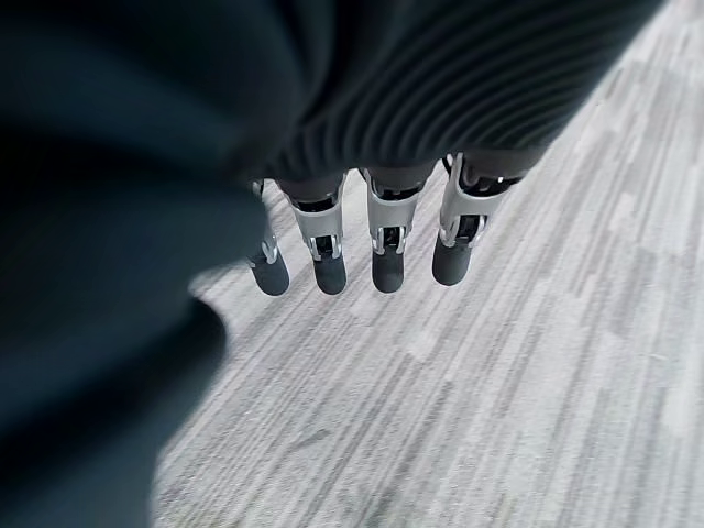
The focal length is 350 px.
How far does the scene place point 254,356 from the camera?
0.449m

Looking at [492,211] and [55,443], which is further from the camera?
[492,211]

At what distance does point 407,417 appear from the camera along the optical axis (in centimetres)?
42.7

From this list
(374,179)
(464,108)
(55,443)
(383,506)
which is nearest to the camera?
(55,443)

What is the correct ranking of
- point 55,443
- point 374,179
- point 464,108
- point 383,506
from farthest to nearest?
point 383,506 → point 374,179 → point 464,108 → point 55,443

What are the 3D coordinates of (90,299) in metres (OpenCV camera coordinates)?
(-0.030, 0.002, 0.042)

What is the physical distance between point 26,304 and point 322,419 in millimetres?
422

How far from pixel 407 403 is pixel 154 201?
0.433m

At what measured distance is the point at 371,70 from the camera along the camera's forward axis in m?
0.058

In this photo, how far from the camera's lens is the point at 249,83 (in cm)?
5.1

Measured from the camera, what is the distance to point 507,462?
0.416m

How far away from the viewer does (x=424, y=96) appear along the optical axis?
0.064m

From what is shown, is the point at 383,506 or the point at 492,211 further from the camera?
the point at 383,506

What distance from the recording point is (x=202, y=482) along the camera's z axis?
407mm

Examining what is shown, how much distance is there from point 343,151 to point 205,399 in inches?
17.06

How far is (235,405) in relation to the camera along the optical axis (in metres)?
0.431

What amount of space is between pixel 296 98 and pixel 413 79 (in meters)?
0.021

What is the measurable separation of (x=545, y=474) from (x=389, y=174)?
18.73 inches

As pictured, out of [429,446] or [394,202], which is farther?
[429,446]

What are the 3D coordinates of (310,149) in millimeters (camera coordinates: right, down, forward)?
(-5, -28, 73)

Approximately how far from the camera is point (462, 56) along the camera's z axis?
57mm

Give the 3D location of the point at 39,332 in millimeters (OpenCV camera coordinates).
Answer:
(-34, 6, 40)

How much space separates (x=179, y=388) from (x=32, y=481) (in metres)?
0.033
